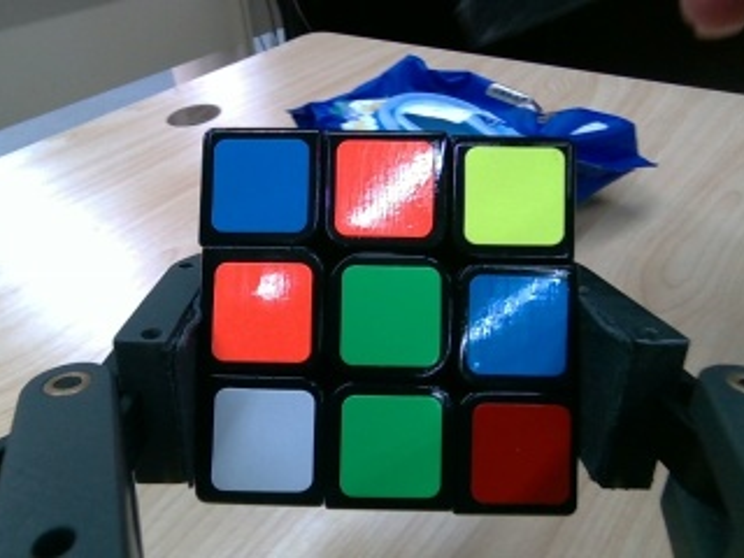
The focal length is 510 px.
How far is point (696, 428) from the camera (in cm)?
6.4
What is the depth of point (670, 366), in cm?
6.9
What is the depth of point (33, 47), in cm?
136.1
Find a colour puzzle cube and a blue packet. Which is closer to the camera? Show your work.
Colour puzzle cube: at (387, 382), depth ≈ 8.2 cm
Blue packet: at (417, 98), depth ≈ 33.3 cm
Comparison: 8.2 < 33.3
Answer: colour puzzle cube
